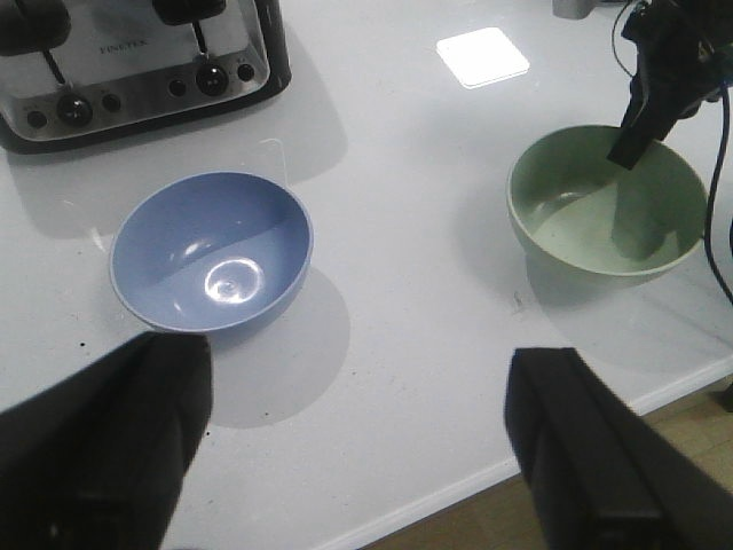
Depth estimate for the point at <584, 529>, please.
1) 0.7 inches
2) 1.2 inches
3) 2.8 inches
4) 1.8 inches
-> 3
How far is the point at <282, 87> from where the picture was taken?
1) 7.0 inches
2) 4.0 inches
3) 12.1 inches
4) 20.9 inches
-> 4
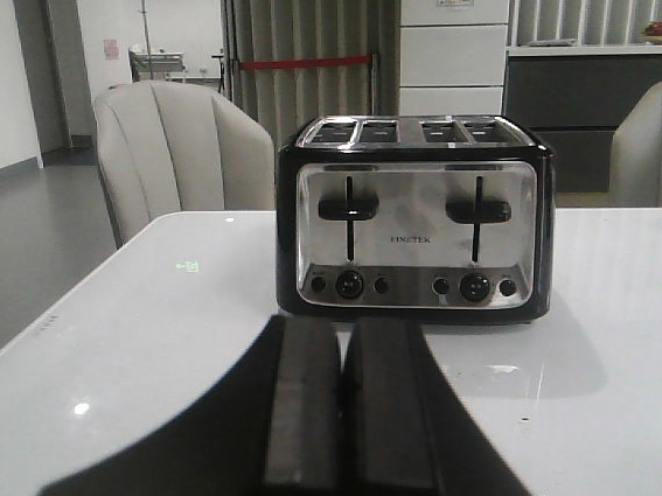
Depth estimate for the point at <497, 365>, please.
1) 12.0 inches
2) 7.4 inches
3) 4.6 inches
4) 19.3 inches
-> 4
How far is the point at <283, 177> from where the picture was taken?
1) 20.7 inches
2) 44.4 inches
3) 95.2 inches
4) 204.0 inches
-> 1
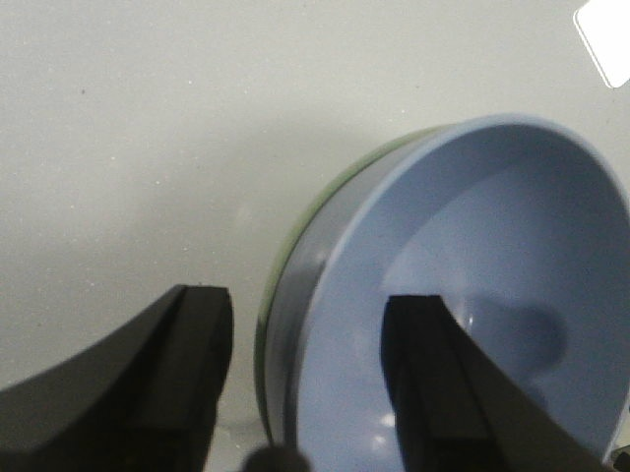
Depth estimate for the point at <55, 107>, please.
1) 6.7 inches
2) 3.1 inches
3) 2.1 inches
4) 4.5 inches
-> 1
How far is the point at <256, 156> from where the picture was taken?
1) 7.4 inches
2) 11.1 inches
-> 1
